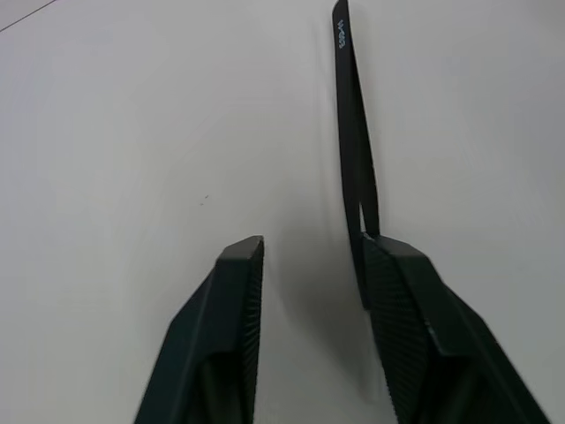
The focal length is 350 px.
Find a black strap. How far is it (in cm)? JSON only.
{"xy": [357, 172], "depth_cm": 11.5}
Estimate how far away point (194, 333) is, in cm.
6.2
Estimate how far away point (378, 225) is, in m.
0.109
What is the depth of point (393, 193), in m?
0.112
